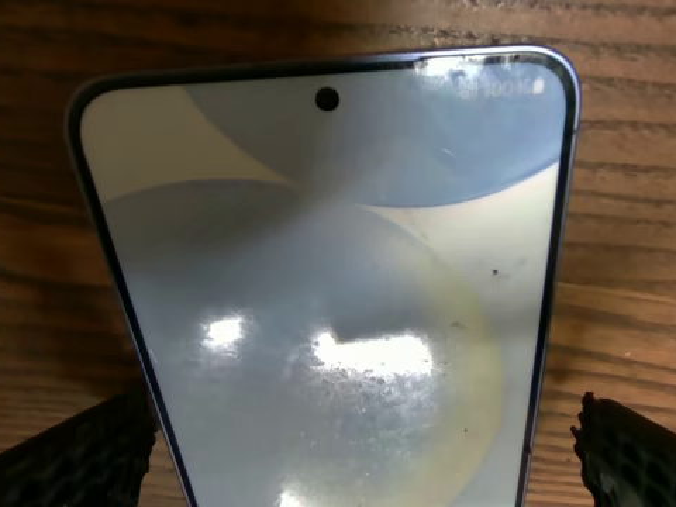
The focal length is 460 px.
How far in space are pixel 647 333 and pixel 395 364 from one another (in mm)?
55

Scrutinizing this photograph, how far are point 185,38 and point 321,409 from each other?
0.07m

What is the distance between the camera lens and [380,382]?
0.09m

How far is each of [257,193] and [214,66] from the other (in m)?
0.02

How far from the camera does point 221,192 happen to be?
0.252ft

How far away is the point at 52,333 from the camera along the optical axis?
0.09 meters

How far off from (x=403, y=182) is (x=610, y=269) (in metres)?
0.05

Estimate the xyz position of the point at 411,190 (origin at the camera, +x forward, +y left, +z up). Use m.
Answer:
(0.076, -0.012, 0.010)

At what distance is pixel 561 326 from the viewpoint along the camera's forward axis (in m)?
0.09

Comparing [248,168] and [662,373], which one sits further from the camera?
[662,373]

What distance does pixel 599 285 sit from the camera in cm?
8.7

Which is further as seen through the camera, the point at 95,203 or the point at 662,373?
the point at 662,373

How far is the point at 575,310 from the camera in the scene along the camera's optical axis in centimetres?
9.0

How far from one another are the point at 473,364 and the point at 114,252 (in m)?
0.07

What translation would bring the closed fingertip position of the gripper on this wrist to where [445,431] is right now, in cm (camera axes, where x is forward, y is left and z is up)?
(0.6, -1.9, -0.6)

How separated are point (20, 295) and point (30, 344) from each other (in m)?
0.01

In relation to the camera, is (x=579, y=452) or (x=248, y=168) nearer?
(x=248, y=168)

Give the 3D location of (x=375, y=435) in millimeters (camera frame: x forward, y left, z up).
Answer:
(101, -8, -40)

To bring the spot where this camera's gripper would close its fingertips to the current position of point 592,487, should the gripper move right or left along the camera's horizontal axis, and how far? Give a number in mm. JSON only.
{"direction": "right", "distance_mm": 48}

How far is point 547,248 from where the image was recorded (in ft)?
0.27

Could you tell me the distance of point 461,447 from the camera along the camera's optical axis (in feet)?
0.34

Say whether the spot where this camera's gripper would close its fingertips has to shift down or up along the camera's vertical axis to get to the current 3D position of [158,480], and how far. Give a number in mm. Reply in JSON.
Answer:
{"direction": "down", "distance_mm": 19}

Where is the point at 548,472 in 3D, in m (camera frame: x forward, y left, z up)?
(0.112, -0.053, -0.056)

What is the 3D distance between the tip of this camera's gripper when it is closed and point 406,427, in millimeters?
12

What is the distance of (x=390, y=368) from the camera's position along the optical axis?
0.09 m
